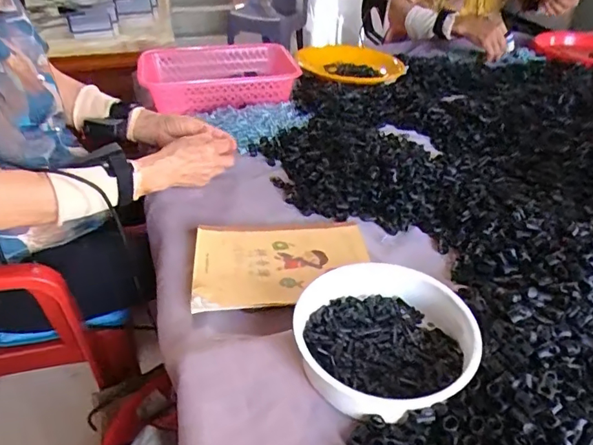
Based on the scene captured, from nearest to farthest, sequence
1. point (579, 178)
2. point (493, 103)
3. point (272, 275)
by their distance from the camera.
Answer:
point (272, 275), point (579, 178), point (493, 103)

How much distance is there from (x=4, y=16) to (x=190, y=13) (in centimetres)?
210.9

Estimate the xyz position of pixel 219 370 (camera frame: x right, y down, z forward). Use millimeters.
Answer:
(-69, 131, 436)

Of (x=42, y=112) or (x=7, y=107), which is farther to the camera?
(x=42, y=112)

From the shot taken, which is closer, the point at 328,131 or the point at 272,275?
the point at 272,275

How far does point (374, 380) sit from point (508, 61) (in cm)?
101.7

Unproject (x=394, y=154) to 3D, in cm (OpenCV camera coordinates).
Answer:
(14.1, -9.7, 70.7)

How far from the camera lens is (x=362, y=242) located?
0.61m

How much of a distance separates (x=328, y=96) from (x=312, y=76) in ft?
0.25

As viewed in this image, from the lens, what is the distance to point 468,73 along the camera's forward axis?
1094 millimetres

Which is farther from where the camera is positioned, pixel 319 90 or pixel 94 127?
pixel 319 90

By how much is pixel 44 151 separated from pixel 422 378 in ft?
1.91

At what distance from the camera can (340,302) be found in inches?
19.93

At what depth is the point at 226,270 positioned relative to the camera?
55.8 centimetres

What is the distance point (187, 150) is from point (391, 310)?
361 millimetres

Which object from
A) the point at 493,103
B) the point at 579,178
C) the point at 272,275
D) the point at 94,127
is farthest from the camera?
the point at 493,103

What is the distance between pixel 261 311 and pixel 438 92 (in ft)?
2.43

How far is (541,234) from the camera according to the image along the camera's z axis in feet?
1.90

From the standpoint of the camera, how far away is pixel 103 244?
2.300 feet

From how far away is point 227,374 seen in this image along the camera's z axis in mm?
434

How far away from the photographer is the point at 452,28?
1.12 metres

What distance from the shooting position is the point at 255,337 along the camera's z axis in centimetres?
48.9

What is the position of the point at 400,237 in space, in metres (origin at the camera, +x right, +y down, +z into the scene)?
(0.136, 0.019, 0.642)
